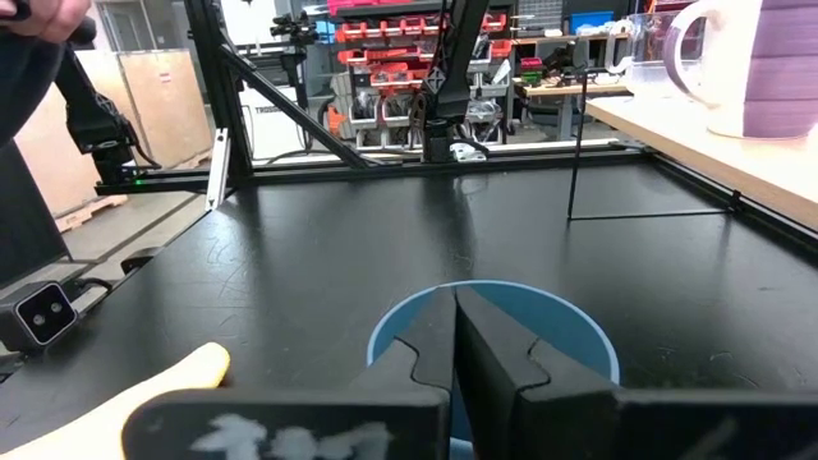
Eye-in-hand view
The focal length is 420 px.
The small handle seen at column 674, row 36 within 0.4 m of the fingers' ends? Yes.
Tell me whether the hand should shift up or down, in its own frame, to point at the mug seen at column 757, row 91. Up.
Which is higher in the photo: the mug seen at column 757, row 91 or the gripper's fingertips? The mug seen at column 757, row 91.
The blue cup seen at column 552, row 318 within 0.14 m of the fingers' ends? Yes.
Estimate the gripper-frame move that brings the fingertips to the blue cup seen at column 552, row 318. Right by 0.047 m; down by 0.037 m; forward by 0.049 m.
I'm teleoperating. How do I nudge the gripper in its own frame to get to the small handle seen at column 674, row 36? Right by 0.161 m; up by 0.081 m; forward by 0.201 m.
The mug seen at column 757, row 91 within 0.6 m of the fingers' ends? Yes.
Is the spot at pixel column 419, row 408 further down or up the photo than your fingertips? Down.
